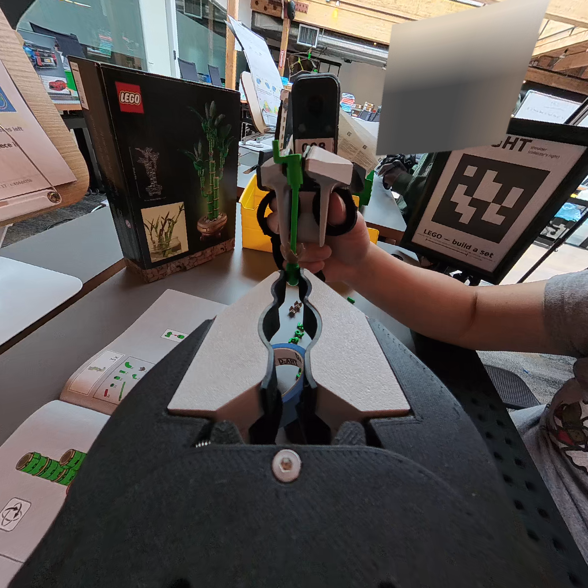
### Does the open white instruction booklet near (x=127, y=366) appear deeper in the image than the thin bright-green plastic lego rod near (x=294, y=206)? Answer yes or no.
yes

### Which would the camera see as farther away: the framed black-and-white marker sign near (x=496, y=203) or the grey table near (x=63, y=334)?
framed black-and-white marker sign

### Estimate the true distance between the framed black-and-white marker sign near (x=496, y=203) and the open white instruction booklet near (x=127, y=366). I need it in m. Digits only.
0.719

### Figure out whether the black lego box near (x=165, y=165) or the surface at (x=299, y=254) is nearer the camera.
surface at (x=299, y=254)

